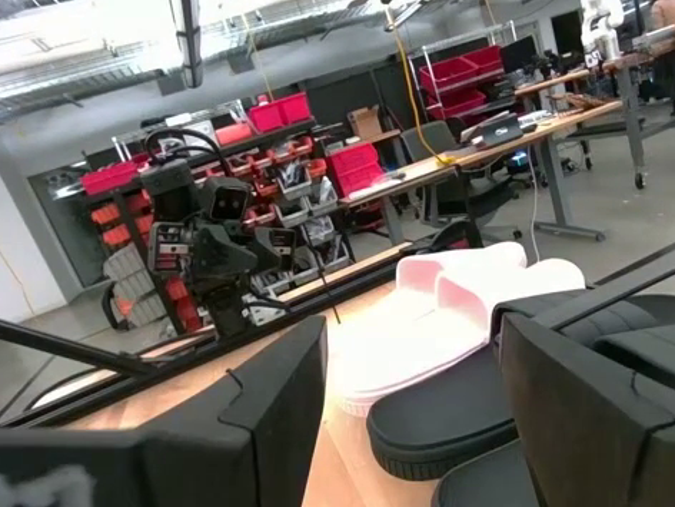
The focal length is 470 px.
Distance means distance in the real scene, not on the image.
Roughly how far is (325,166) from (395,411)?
2137 millimetres

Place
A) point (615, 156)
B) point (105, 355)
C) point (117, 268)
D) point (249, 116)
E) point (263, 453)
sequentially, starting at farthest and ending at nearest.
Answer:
1. point (615, 156)
2. point (117, 268)
3. point (249, 116)
4. point (105, 355)
5. point (263, 453)

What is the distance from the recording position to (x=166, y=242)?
20.13 inches

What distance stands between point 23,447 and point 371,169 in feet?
8.444

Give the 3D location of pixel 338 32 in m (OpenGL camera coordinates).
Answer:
(0.013, 2.429, -5.084)

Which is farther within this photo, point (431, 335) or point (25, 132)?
point (25, 132)

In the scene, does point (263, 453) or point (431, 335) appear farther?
point (431, 335)

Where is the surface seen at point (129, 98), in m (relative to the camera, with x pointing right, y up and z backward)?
(-2.241, 1.679, -5.134)

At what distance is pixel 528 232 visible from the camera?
3.142 meters

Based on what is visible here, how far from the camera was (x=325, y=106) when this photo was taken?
15.750ft

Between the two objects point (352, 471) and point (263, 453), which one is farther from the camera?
point (352, 471)

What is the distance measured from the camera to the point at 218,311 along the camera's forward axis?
72.0 centimetres

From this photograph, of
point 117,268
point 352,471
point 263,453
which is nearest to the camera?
point 263,453

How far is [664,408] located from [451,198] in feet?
9.837

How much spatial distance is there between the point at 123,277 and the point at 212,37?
119.56 inches

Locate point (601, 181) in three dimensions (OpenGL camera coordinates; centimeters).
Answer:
(226.0, 62.0, -381.0)

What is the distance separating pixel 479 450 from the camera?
0.828ft

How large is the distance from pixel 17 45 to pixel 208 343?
14.266 feet

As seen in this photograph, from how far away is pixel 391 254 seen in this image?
862mm

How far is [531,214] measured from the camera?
11.132 ft

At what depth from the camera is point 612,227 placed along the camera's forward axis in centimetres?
281.4

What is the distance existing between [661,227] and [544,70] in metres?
1.849

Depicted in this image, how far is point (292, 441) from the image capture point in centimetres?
7.6
